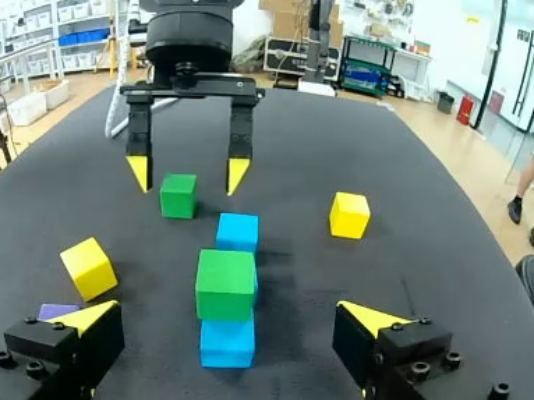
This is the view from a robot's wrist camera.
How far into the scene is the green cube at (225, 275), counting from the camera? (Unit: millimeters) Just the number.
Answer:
152
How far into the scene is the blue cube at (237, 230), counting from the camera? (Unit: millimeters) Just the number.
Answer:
223
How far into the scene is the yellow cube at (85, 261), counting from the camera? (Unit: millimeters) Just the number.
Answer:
184
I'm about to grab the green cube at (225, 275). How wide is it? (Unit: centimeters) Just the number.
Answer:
3.0
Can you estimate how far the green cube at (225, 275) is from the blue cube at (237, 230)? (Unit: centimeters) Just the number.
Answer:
7.3
